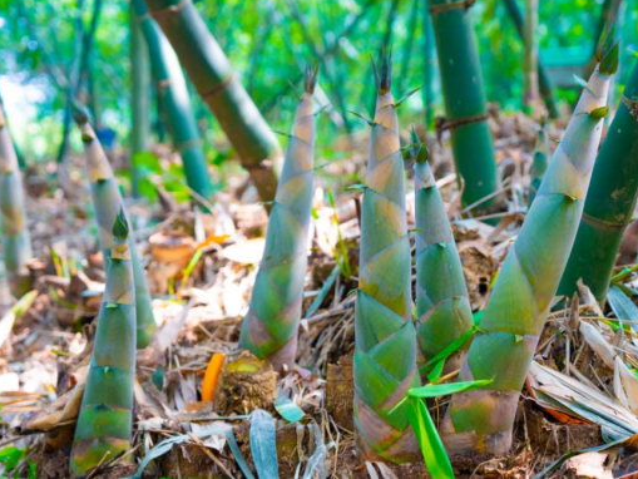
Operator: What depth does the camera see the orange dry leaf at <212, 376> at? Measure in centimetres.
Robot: 117.2
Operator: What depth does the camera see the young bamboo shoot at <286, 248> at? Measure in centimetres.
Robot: 110.7
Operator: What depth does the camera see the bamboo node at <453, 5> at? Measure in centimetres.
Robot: 137.5
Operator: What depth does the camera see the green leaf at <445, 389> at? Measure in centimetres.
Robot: 87.2
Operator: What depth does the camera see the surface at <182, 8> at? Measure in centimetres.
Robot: 142.7
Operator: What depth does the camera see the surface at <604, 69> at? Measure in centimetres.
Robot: 85.4
